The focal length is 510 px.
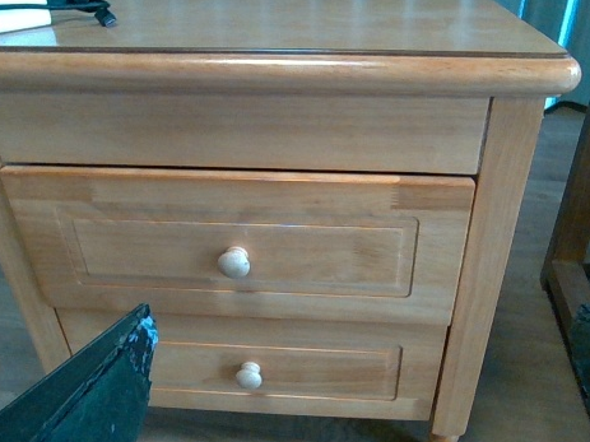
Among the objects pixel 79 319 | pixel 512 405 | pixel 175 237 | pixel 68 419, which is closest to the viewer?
pixel 68 419

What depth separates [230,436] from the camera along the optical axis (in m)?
0.65

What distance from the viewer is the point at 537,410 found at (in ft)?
2.15

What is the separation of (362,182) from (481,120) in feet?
0.31

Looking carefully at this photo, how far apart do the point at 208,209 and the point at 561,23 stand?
1387 millimetres

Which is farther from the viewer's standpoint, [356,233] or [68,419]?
[356,233]

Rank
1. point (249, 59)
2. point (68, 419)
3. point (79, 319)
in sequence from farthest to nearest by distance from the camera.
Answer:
point (79, 319)
point (249, 59)
point (68, 419)

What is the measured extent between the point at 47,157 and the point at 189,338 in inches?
8.24

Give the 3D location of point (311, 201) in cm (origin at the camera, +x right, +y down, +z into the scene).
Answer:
(1.3, -1.5, 39.0)

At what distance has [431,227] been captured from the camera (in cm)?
39.3

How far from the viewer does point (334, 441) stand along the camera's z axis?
0.64 meters

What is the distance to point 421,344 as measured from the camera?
1.548ft

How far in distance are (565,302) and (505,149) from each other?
0.49 meters

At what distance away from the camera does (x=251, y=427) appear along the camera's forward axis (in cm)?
65.9

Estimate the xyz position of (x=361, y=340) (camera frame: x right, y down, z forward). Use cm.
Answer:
(6.2, 11.2, 47.7)

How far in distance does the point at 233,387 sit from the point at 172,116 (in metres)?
0.30

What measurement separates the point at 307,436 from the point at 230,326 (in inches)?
9.86

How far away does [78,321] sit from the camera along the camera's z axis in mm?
496

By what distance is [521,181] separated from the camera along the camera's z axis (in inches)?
14.44

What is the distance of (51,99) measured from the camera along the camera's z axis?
1.201 ft

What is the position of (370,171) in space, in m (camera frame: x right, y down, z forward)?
(0.056, -0.037, 0.378)
